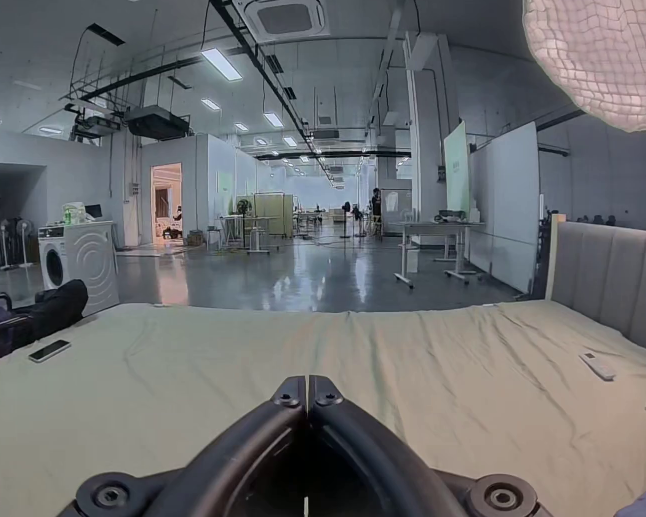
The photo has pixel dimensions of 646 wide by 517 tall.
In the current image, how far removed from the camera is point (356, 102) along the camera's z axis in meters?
7.358

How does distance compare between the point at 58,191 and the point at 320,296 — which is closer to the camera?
the point at 320,296

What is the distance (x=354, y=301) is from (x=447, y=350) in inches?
80.74

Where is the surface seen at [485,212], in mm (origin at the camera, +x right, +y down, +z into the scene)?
(2244, -618, 3508)

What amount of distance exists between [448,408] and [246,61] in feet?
22.682

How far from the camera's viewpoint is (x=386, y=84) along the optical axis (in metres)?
6.187

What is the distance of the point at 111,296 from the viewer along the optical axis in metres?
2.211

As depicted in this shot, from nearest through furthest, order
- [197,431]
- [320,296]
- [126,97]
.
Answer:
[197,431] < [320,296] < [126,97]

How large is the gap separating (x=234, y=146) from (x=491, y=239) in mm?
6786

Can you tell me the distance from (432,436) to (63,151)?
8.070m

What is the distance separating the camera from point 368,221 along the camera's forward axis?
697.0 centimetres

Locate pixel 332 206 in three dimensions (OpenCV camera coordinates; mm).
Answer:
(264, -1345, 7262)

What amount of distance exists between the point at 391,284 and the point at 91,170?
7.508 m

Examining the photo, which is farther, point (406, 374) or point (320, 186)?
point (320, 186)

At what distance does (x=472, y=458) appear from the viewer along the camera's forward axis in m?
0.349

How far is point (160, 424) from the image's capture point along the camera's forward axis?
419 mm

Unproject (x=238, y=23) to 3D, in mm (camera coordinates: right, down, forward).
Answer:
(-1230, -3589, 3243)

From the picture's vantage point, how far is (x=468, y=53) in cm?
514.3

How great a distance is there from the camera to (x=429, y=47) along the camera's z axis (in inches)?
133.30

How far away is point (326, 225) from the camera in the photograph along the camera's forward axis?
701.1 centimetres

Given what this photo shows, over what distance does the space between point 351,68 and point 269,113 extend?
2472mm

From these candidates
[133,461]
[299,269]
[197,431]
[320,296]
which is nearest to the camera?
[133,461]

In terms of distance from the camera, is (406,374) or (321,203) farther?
(321,203)
